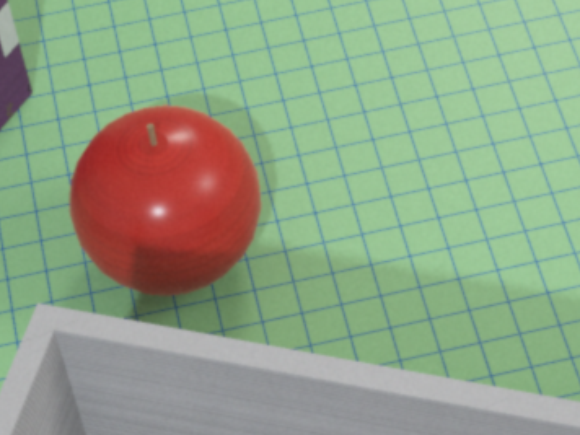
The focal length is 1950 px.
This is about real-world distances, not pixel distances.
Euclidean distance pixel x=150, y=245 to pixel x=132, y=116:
55 millimetres.
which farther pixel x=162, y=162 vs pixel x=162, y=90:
Pixel x=162, y=90.
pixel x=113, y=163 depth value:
749 millimetres.
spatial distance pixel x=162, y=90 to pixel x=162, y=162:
122 millimetres.
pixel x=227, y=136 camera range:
765 millimetres.
